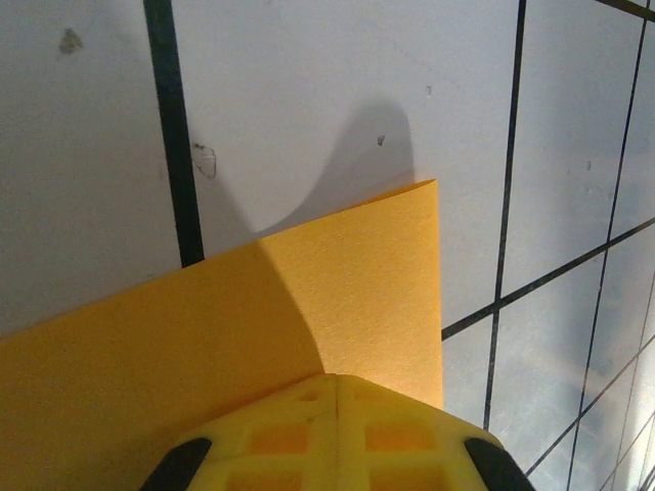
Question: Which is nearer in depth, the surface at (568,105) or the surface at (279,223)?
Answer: the surface at (279,223)

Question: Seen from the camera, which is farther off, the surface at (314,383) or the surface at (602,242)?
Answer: the surface at (602,242)

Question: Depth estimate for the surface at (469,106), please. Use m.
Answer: approximately 0.105 meters

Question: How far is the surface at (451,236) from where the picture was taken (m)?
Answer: approximately 0.112 meters

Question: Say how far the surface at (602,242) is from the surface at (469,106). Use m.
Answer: approximately 0.130 meters

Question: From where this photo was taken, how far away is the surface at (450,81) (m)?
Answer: approximately 0.099 meters

